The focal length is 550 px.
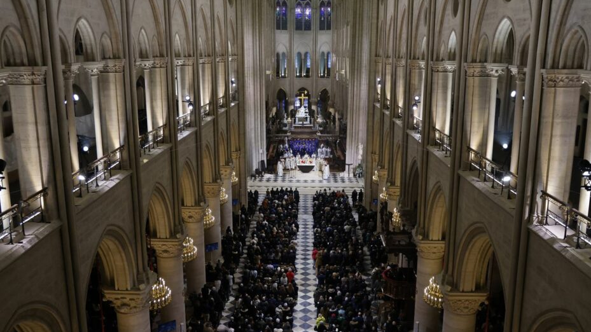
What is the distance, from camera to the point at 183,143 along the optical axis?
1759 cm

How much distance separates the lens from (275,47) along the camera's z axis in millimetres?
64176

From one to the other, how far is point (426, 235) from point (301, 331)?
542 cm

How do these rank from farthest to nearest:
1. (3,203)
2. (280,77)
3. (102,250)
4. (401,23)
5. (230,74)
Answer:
(280,77), (230,74), (401,23), (102,250), (3,203)

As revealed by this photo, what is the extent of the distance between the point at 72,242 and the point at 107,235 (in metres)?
2.20

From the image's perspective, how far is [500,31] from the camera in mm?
11654

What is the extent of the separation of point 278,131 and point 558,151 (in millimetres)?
45619

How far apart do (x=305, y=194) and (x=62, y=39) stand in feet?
86.4

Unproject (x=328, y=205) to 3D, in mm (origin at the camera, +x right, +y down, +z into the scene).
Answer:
(1774, 2131, 29367)

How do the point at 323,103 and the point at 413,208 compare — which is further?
the point at 323,103

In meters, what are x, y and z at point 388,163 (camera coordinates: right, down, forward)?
(4.07, -0.10, 23.97)

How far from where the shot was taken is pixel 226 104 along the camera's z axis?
26.6 meters

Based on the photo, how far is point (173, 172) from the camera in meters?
16.5

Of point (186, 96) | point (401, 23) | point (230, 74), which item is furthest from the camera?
point (230, 74)

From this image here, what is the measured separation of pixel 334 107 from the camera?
59.1 m

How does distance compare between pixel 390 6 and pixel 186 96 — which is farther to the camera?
pixel 390 6

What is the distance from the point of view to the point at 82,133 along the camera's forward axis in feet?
68.9

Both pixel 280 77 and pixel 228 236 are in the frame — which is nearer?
pixel 228 236

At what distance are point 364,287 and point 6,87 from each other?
44.2 feet

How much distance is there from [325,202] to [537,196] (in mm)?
20555

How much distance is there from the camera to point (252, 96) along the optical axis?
3826cm

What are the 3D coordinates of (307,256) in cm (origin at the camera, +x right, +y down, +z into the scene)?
(56, 419, 2534)

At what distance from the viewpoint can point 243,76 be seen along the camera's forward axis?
31636 millimetres
